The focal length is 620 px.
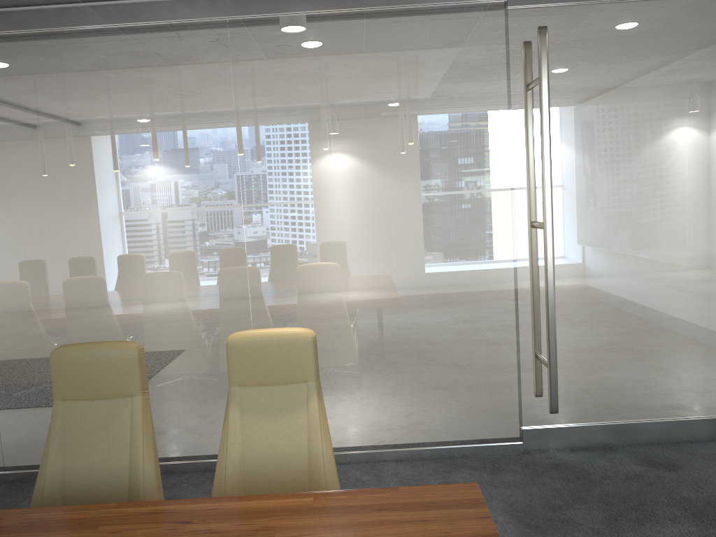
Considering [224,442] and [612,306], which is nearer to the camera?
[224,442]

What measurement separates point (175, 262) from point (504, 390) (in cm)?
265

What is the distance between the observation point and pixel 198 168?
4535mm

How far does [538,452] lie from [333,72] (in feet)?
10.6

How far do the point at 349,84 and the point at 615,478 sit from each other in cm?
332

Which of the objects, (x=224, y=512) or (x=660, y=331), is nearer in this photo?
(x=224, y=512)

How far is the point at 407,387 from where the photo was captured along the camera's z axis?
4704 mm

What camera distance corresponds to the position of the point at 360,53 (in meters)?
4.44

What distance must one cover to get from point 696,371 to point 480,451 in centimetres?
175

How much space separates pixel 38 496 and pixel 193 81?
9.57 ft

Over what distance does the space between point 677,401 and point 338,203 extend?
300cm

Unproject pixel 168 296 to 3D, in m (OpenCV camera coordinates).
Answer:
(-1.42, 0.21, 4.64)

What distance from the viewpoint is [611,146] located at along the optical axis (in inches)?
179

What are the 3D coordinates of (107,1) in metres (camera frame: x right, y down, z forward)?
(-1.76, -1.88, 4.36)

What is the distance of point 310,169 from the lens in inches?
179

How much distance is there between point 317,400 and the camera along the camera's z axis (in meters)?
2.94

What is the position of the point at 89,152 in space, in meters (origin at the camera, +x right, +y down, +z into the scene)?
(-1.96, -0.85, 4.53)

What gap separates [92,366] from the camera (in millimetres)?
2869

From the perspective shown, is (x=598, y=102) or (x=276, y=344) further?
(x=598, y=102)

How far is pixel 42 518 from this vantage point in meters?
2.29

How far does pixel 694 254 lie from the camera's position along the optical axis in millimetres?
4620

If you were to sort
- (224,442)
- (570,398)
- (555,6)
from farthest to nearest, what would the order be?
(570,398)
(555,6)
(224,442)

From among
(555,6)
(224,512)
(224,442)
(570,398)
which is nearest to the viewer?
(224,512)
